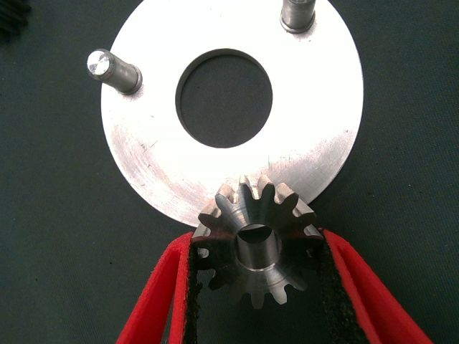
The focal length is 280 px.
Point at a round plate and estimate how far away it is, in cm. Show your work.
Pixel: (302, 147)
Endpoints: (102, 113), (361, 113)
Span in the image = 361 - 102 = 259 px
Actual span: about 13.0 cm
Distance from the camera = focal length * actual span / span in the image = 280 * 13.0 / 259 = 14.1 cm
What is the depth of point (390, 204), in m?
0.135
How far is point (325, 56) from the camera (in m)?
0.130
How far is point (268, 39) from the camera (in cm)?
13.3
